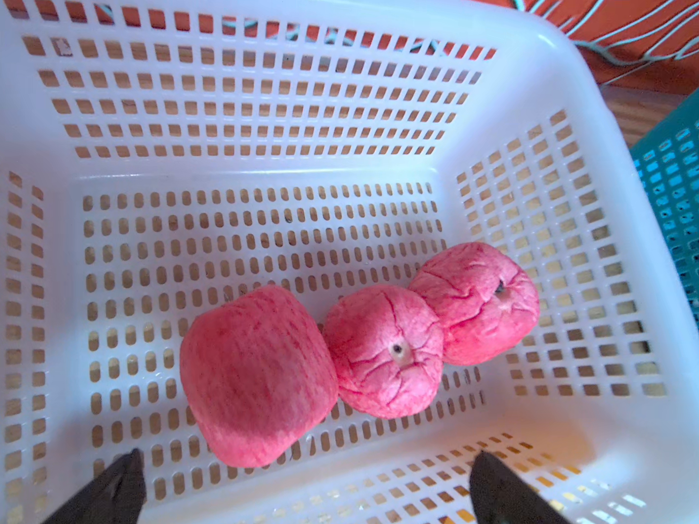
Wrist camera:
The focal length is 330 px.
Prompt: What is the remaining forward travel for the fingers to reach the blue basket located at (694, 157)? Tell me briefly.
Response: 20.3 cm ahead.

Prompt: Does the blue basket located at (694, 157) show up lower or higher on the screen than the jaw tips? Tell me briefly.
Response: The blue basket located at (694, 157) is higher in the image.

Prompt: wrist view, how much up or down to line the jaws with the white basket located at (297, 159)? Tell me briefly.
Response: A correction of 5.6 cm up.

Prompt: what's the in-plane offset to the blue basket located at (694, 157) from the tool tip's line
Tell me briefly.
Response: 29.8 cm to the right and 5.5 cm up.

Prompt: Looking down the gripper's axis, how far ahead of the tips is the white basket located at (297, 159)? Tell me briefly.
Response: 18.5 cm more.

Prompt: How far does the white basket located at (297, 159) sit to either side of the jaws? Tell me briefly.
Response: Estimate: 0.7 cm to the left.

